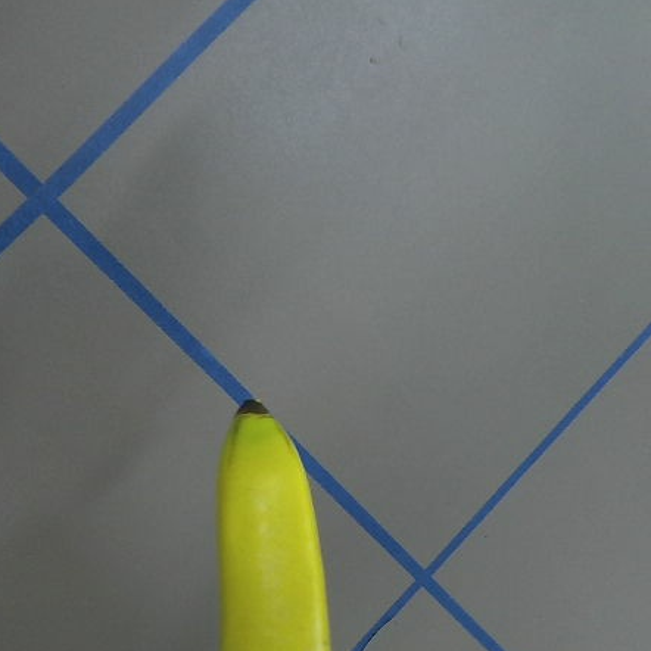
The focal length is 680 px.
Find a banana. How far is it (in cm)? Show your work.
Location: (264, 464)
Opposite edges: (220, 535), (317, 533)
Size in pixels = √((317 - 220)² + (535 - 533)²) = 97 px
Physical size ≈ 3.2 cm
Depth = focal length · physical size / size in pixels = 680 · 3.2 / 97 = 22.4 cm
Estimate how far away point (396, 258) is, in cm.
42.9
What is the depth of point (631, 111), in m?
0.471
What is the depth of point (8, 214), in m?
0.335
